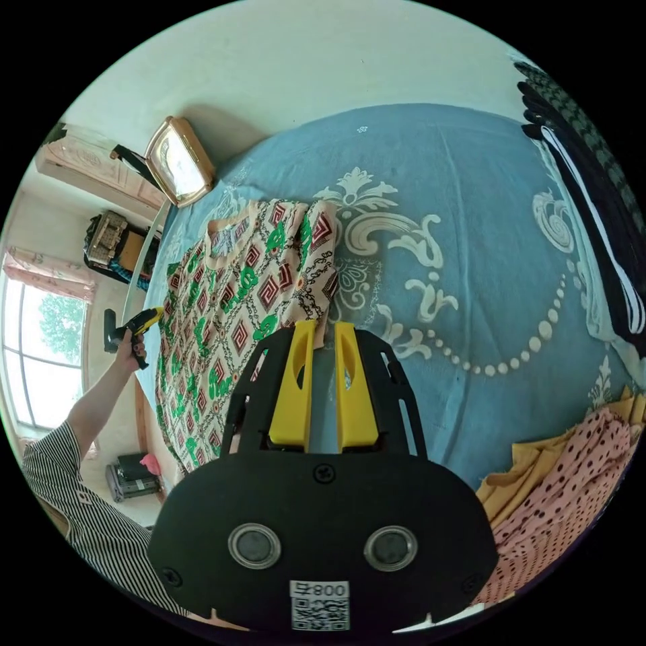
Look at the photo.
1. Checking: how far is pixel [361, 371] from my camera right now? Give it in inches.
Approximately 3.3 in
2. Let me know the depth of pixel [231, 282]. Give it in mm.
Approximately 281 mm
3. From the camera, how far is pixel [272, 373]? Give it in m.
Approximately 0.080 m
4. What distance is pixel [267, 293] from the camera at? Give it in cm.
Approximately 24.0 cm
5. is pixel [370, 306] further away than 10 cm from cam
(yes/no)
Yes
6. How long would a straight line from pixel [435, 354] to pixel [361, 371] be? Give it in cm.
Approximately 10.0 cm
